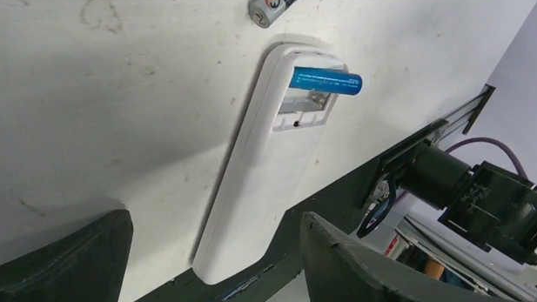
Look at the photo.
- TCP to the dark battery at column 268, row 6 along tool axis: 5 cm.
- fingertip distance (the blue battery at column 325, row 80): 8 cm.
- the dark battery at column 268, row 6 side-to-side offset: 2 cm to the right.
